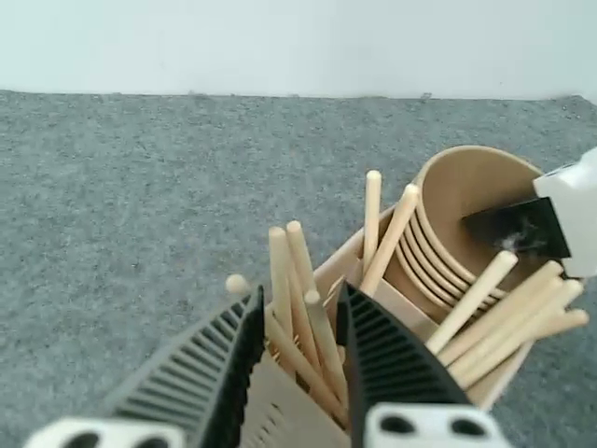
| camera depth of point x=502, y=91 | 547 mm |
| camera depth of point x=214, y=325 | 111 mm |
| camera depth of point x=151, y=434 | 73 mm |
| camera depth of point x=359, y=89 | 501 mm |
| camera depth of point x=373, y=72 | 490 mm |
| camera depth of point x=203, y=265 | 344 mm |
